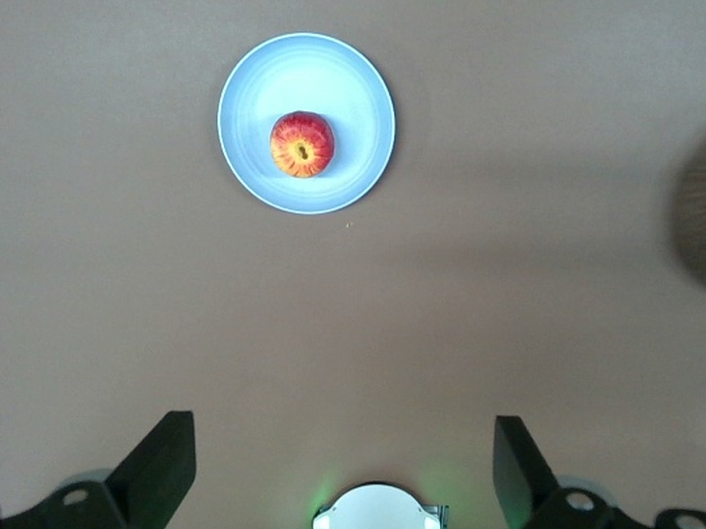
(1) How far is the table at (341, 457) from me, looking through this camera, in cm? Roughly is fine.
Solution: Maybe 74 centimetres.
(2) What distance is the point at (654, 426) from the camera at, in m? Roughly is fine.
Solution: Somewhere near 0.70 metres.
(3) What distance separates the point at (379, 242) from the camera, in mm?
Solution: 636 millimetres or so.
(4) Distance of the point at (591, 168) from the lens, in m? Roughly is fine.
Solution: 0.60 metres.
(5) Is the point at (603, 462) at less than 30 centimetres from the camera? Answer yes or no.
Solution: No.
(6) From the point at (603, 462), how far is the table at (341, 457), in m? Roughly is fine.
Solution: About 0.38 metres.
